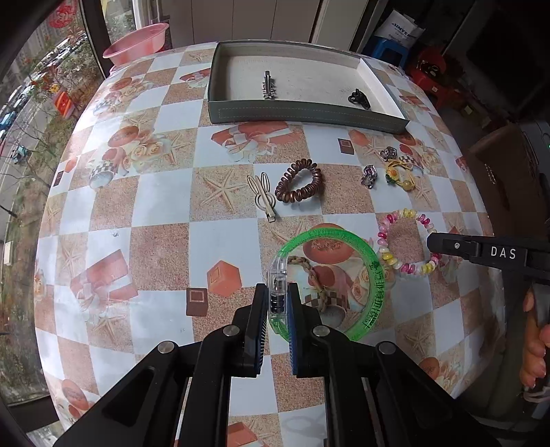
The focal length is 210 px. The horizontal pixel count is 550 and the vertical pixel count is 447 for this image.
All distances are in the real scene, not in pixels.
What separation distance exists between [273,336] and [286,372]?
0.038 metres

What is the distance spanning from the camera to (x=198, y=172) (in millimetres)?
208

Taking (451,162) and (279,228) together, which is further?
(451,162)

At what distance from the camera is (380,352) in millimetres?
60

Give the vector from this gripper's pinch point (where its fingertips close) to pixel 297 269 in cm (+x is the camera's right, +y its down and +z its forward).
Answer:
(1.8, -0.4, 6.1)

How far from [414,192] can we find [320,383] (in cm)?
26.1

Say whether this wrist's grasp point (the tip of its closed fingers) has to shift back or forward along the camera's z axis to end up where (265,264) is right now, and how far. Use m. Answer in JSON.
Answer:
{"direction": "forward", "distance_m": 0.059}

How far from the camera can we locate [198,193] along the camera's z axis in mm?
201

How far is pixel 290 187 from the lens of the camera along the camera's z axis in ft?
0.708

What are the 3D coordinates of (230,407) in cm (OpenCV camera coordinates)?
(-4.3, 15.7, 14.3)

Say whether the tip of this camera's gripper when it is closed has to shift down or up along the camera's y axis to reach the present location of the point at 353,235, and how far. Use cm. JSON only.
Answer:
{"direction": "up", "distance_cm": 3.5}

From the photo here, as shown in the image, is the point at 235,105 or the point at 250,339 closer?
the point at 250,339

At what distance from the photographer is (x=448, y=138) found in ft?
1.039

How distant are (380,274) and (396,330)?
0.382ft

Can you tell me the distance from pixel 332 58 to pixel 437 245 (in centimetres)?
39.8

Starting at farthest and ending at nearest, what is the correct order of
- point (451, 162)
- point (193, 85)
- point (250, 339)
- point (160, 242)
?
point (451, 162) > point (193, 85) > point (160, 242) > point (250, 339)

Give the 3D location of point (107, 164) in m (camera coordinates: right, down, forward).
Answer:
(-0.218, -0.091, 0.197)

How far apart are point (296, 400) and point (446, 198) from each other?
13.44 inches

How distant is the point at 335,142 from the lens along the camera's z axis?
247mm

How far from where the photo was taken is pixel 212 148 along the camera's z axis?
0.721ft

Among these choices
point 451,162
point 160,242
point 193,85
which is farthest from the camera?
point 451,162

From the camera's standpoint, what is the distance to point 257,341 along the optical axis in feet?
0.229

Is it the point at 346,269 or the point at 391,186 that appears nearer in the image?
the point at 346,269

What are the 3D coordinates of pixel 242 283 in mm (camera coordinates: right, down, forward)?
(-30, 43, 182)

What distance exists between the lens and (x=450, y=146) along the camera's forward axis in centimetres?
30.6

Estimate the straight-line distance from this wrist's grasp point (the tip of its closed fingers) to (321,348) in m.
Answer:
0.064

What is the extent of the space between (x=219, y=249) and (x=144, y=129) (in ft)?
0.665
